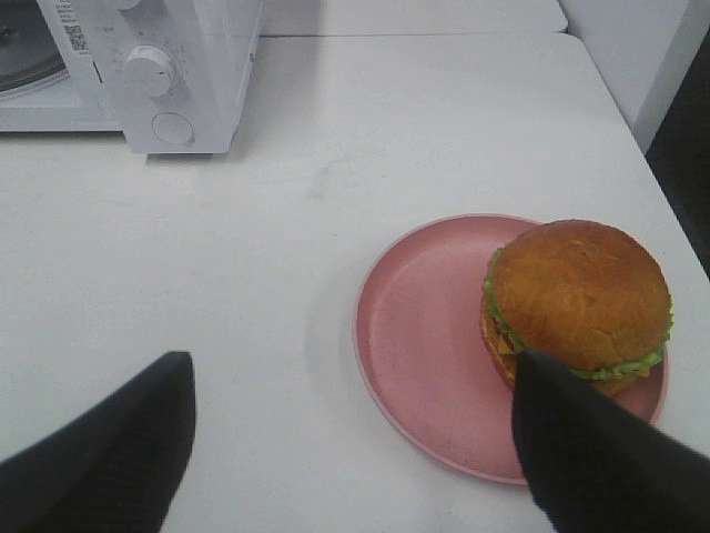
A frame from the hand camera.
(1) my fingertips and the round pink plate seen at (432,344): how far apart, in mm?
Solution: 283 mm.
(2) my fingertips and the burger seen at (576,293): how far apart, in mm?
Solution: 221 mm.
